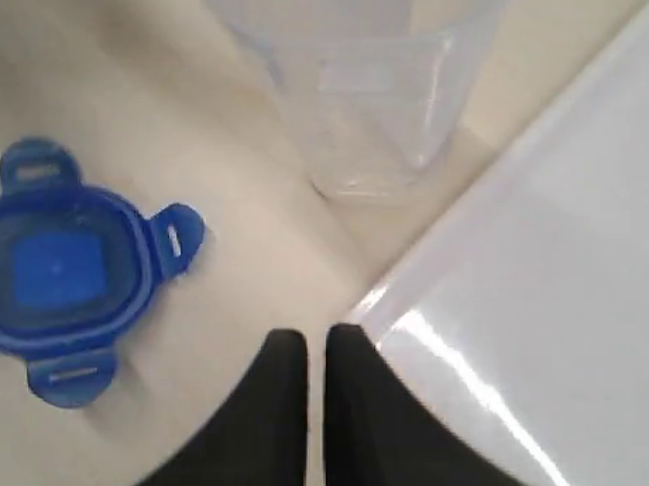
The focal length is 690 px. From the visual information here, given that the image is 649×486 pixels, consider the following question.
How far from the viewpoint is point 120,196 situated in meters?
0.308

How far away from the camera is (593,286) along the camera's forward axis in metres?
0.301

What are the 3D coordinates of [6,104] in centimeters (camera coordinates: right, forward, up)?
(-15.7, 33.5, 6.8)

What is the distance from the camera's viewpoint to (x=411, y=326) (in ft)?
0.984

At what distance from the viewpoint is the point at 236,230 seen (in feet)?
1.033

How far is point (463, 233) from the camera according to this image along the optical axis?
30.6 centimetres

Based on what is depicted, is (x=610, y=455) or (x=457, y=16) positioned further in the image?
(x=457, y=16)

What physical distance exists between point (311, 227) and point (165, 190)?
7.1cm

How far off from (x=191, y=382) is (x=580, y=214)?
0.601ft

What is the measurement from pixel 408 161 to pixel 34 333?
0.581 feet

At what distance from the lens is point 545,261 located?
0.304 m

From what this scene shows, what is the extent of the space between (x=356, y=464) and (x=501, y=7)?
0.294 m

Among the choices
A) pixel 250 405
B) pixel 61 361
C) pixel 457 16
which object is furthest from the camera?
pixel 457 16

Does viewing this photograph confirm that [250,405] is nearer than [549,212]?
Yes

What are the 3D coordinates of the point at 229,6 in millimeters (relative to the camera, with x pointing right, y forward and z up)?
(-47, 337, 117)

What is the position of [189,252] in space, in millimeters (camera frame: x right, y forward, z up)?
(-60, 306, -4)

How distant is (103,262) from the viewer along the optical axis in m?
0.302

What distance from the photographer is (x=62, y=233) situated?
305mm

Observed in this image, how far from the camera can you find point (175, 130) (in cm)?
32.7

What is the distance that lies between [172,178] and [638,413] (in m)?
0.222

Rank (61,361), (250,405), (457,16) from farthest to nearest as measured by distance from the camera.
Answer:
(457,16) → (61,361) → (250,405)

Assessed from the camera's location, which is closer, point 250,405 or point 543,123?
point 250,405

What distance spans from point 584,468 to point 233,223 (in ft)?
0.582
